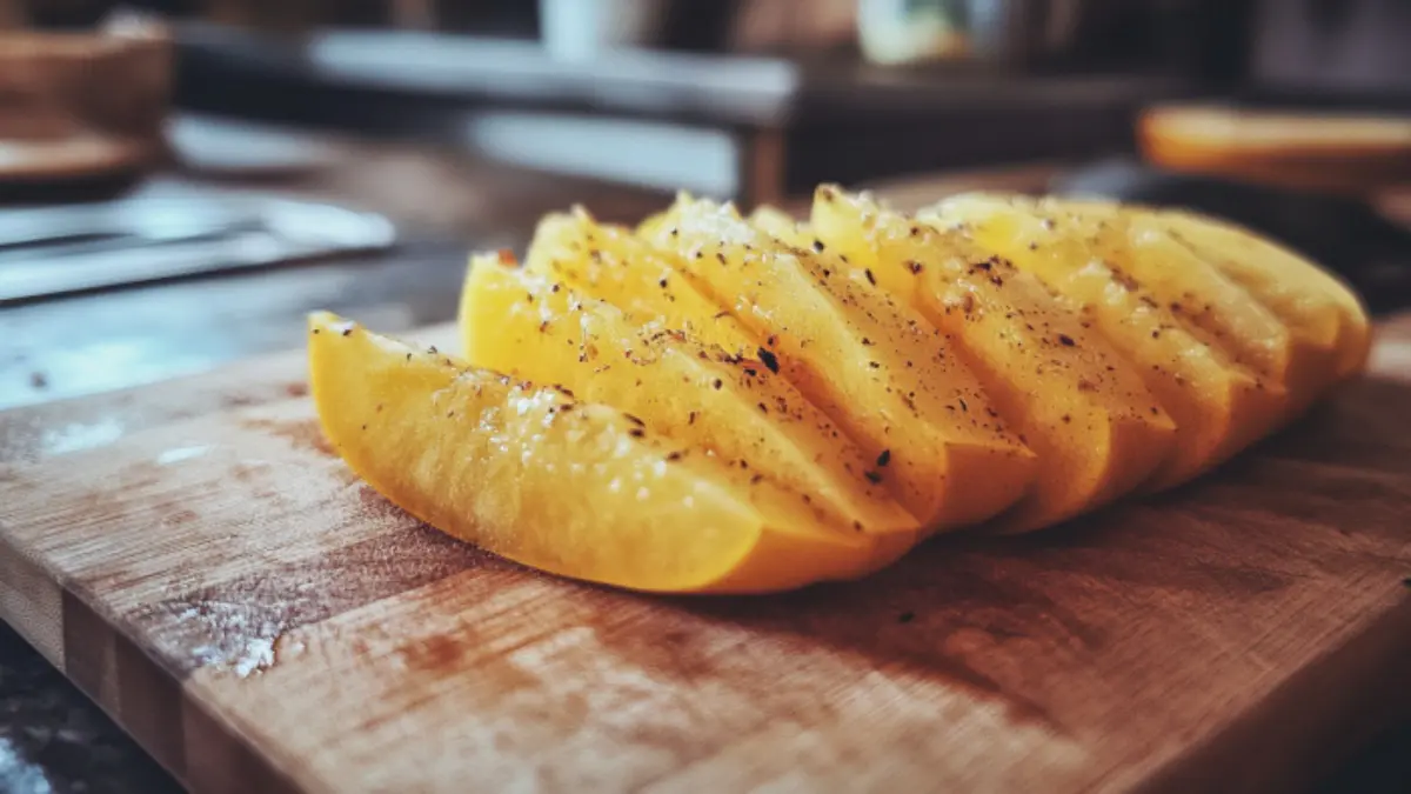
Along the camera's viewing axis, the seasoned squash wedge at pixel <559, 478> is 24.3 centimetres out.
